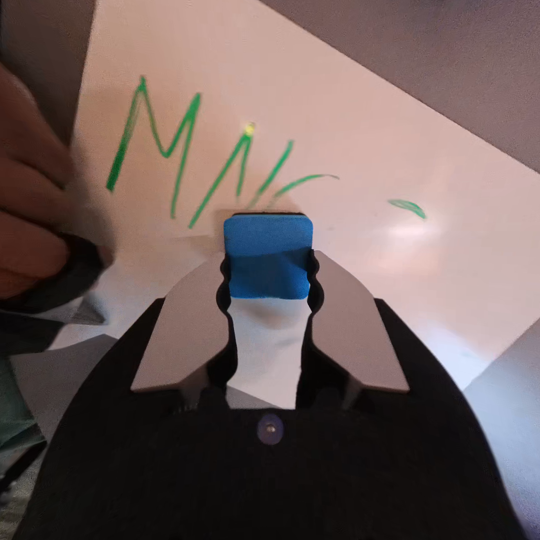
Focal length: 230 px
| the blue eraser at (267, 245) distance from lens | 0.13 metres |
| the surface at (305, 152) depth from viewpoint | 0.13 metres |
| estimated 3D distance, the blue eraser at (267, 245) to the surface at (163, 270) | 0.08 metres |
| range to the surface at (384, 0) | 0.11 metres |
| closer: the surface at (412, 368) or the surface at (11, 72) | the surface at (412, 368) |
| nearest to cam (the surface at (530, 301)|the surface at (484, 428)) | the surface at (530, 301) |
